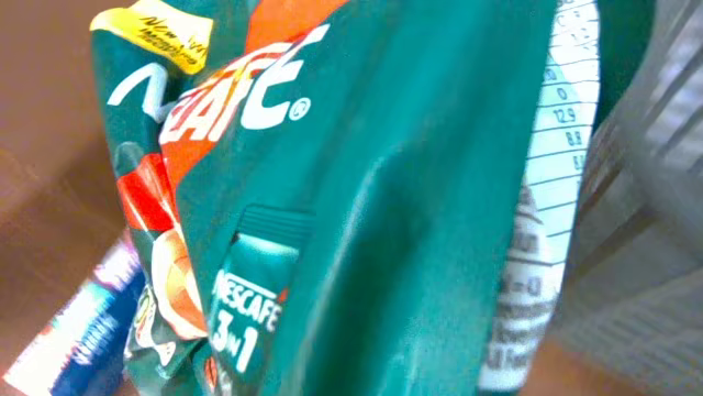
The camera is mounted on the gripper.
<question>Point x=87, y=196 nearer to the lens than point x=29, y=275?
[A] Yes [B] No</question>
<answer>B</answer>
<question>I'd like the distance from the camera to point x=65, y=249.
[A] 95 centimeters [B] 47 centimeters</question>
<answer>B</answer>
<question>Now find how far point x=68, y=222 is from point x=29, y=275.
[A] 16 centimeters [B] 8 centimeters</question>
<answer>B</answer>
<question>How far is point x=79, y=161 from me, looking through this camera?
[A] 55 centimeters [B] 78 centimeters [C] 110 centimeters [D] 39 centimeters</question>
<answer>A</answer>
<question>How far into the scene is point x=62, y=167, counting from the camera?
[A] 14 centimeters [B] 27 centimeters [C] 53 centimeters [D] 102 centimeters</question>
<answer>C</answer>
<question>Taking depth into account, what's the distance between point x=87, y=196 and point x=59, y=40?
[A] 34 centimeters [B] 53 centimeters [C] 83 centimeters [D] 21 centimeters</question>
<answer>D</answer>
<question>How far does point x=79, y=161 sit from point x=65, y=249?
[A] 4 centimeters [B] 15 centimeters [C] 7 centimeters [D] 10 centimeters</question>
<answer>B</answer>
